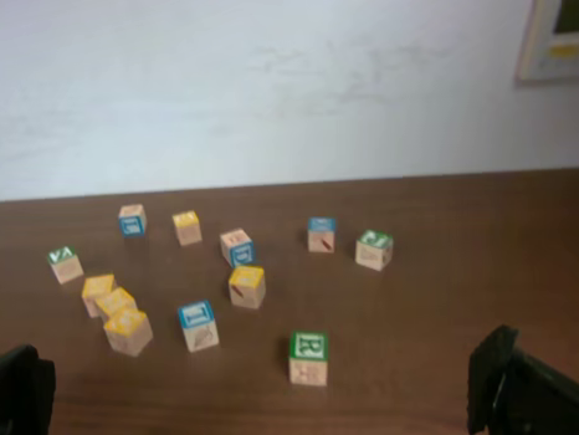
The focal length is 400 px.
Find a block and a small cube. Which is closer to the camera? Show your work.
Block: pixel (308, 359), depth ≈ 32.5 cm
Small cube: pixel (374, 244), depth ≈ 44.6 cm
Depths: 32.5 < 44.6
Closer: block
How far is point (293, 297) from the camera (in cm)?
43.1
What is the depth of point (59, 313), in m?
0.449
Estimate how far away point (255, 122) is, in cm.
61.3
